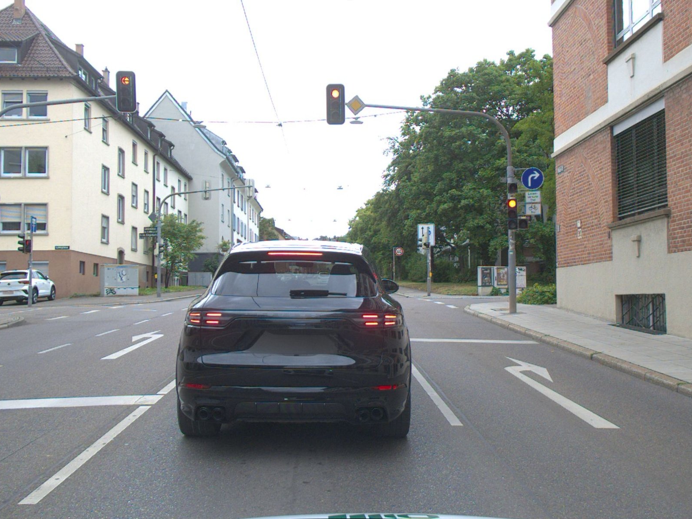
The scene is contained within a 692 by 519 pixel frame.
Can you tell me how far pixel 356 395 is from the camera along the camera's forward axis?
5316 mm

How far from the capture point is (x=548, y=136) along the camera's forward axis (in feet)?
79.6

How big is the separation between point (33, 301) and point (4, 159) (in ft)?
34.5

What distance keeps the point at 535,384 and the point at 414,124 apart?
3792cm

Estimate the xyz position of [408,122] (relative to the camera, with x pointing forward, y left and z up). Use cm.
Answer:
(4559, -406, 854)

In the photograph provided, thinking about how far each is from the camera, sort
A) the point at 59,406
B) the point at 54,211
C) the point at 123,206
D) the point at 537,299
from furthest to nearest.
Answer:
1. the point at 123,206
2. the point at 54,211
3. the point at 537,299
4. the point at 59,406

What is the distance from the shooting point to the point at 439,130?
43745mm

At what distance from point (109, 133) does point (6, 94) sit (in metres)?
7.09

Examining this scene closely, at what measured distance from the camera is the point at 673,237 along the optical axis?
43.8 feet

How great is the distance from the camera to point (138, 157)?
164 ft

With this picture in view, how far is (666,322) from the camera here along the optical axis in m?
13.9

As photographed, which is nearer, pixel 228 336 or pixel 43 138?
pixel 228 336

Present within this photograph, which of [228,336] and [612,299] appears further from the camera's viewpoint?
[612,299]

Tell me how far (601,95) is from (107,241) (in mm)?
33530

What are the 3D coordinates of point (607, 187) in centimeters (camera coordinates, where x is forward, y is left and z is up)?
(1652, -619, 162)

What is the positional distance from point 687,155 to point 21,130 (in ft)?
112

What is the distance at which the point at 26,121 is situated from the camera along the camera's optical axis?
3708 cm

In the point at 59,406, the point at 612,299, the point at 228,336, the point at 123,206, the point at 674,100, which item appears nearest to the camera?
the point at 228,336

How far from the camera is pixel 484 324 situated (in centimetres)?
1769

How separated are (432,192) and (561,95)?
959 inches

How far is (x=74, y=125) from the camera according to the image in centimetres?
3726

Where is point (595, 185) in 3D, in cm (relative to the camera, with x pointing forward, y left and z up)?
(1722, -617, 174)

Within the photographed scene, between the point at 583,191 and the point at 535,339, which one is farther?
the point at 583,191
